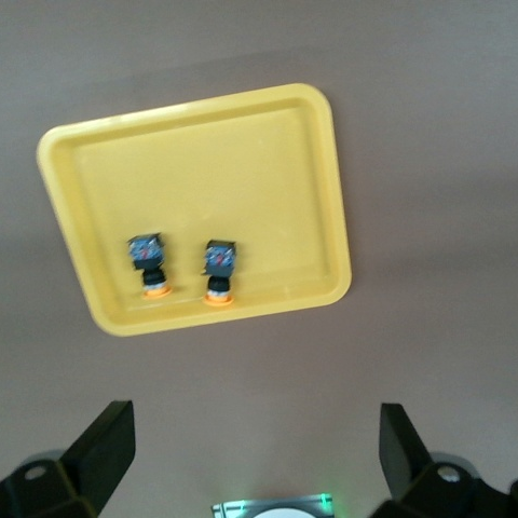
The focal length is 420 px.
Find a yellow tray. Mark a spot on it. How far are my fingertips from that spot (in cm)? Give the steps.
Where the fingertips would meet: at (262, 412), depth ≈ 16.4 cm
Yellow tray: at (237, 167), depth ≈ 50.2 cm
Ahead = object depth − fingertip depth = 50.2 − 16.4 = 33.8 cm
Right of the fingertips ≈ -5.2 cm
Down from the fingertips ≈ -17.1 cm
Distance = √(ahead² + right² + down²) = √(33.8² + (-5.2)² + (-17.1)²) = 38.2 cm
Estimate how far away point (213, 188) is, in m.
0.51
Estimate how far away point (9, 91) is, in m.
0.47
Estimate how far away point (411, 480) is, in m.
0.11
